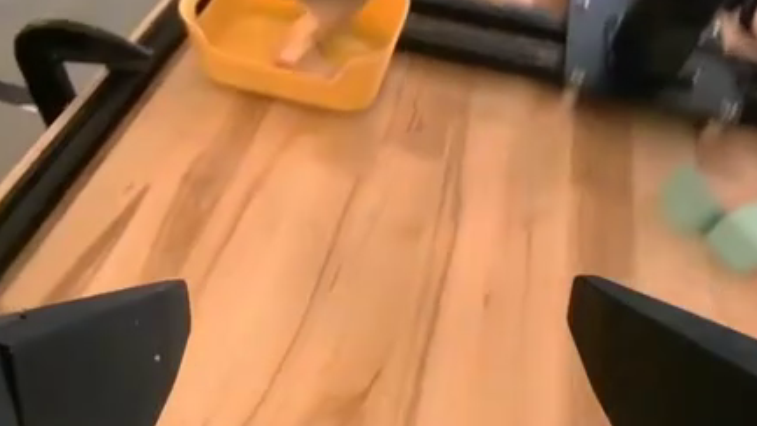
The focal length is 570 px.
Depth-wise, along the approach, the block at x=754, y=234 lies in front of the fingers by twenty-one centimetres.
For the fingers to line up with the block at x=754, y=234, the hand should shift twenty-four centimetres to the right.
